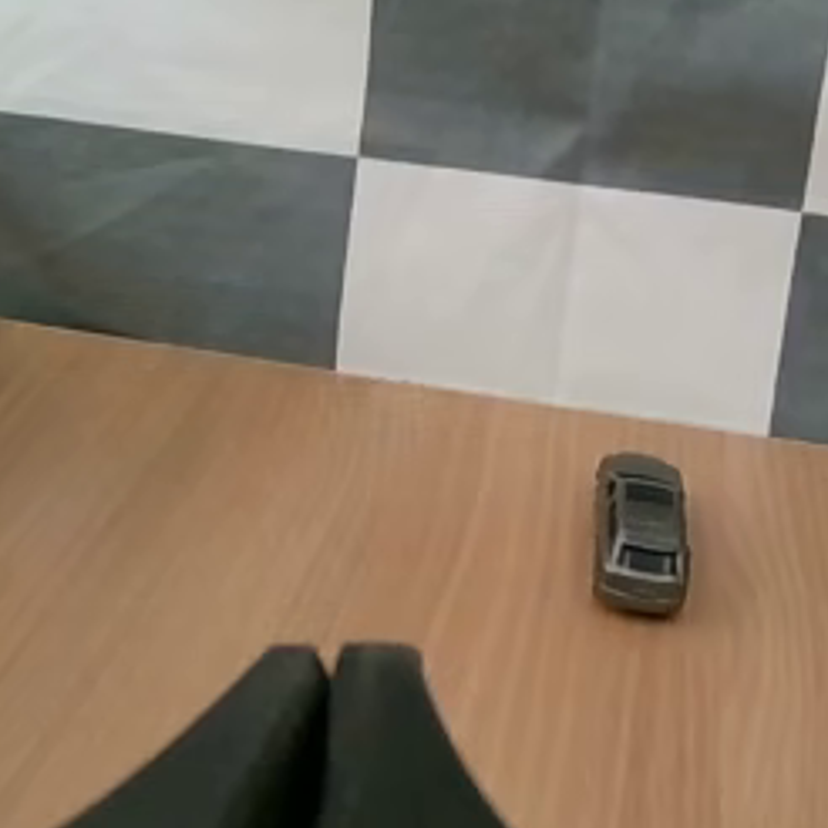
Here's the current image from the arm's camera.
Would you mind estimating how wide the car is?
2.5 cm
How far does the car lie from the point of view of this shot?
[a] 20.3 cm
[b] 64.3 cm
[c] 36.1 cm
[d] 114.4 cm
[c] 36.1 cm
